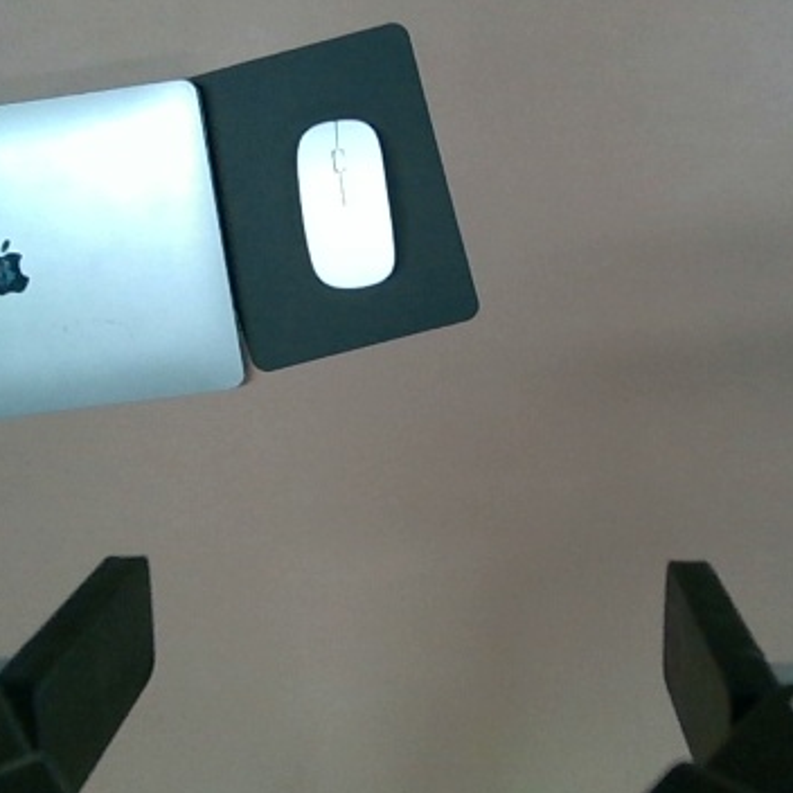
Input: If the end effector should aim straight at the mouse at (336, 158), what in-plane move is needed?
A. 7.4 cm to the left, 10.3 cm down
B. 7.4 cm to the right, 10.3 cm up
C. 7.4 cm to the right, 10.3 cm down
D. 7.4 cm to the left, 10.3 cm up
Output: D
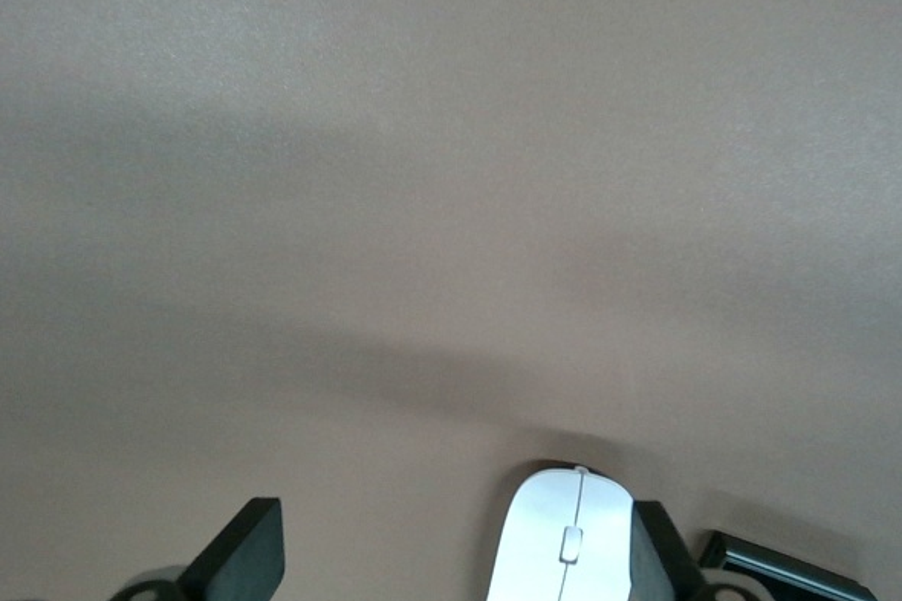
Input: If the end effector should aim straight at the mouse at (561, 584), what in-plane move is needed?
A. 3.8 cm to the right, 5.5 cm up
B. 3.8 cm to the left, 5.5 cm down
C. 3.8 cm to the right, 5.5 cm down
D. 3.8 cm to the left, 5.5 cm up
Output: C
